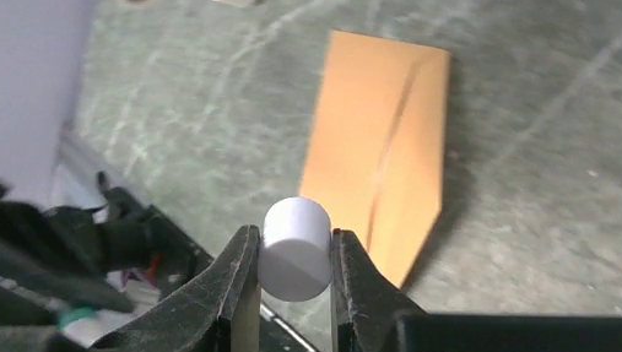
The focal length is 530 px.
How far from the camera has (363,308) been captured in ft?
0.285

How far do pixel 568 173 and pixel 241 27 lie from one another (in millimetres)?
361

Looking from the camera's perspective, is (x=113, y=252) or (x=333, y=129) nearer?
(x=333, y=129)

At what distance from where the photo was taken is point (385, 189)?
44.3 cm

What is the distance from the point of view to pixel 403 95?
0.428m

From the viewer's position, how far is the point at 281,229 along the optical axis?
137mm

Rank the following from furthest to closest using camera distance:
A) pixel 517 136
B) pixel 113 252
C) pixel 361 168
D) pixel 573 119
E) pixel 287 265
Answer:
pixel 113 252 → pixel 361 168 → pixel 517 136 → pixel 573 119 → pixel 287 265

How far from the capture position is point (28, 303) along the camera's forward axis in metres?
0.258

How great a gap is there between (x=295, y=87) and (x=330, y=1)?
8.6 centimetres

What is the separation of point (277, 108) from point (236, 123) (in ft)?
0.216

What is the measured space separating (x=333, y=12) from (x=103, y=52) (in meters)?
0.431

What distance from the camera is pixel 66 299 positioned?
0.811 feet

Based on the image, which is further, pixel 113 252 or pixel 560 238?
pixel 113 252

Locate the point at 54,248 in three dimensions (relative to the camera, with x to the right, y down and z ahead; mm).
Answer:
(-130, 37, 271)

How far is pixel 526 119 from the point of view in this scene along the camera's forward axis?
36.4 centimetres

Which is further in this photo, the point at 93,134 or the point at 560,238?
the point at 93,134

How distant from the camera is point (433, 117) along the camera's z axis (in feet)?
1.323

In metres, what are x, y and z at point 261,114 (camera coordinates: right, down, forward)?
(-0.050, -0.063, 0.546)

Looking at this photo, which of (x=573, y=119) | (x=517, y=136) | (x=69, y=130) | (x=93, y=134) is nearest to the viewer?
(x=573, y=119)

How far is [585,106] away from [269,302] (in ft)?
1.153

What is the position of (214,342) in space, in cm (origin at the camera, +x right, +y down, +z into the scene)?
(-1.5, 2.6, 8.3)

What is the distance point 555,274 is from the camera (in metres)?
0.355

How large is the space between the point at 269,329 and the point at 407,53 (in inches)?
12.15
